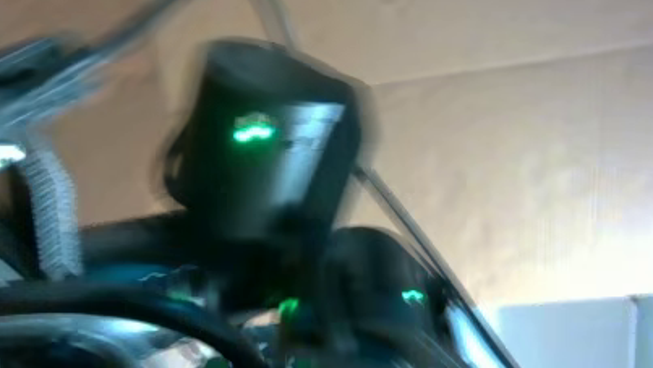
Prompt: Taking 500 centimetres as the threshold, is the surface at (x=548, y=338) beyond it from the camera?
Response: Nope

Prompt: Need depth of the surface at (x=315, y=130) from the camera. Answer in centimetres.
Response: 18.6 centimetres

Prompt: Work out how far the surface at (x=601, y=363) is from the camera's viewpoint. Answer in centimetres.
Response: 375.8 centimetres

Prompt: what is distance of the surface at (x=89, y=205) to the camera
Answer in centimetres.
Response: 56.9 centimetres

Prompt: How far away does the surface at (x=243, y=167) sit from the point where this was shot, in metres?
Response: 0.185 metres

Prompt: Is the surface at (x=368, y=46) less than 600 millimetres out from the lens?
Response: Nope

